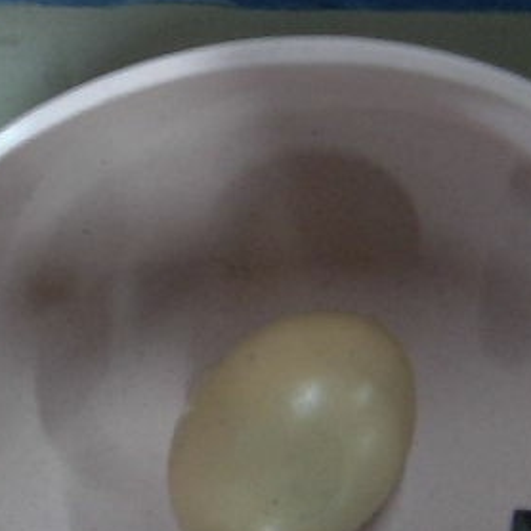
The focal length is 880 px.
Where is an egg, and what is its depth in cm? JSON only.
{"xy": [293, 440], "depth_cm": 16.6}
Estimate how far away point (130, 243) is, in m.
0.184
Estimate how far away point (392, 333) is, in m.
0.191
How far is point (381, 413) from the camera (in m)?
0.169
